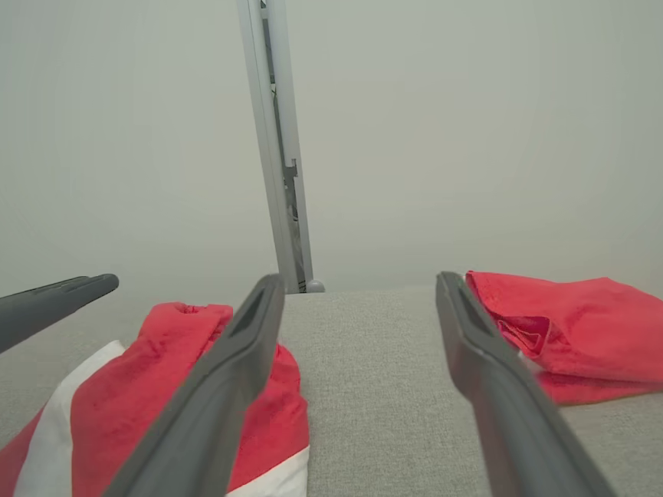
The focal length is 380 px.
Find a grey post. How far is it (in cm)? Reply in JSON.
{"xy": [272, 136], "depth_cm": 70.3}
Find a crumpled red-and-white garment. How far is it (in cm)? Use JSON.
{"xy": [119, 398], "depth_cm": 21.3}
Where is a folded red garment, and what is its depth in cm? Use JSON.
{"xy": [616, 344], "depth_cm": 29.6}
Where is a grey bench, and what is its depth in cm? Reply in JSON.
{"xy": [372, 375], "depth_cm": 32.5}
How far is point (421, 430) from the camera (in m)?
0.268
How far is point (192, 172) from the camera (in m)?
0.720
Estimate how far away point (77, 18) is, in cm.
62.2
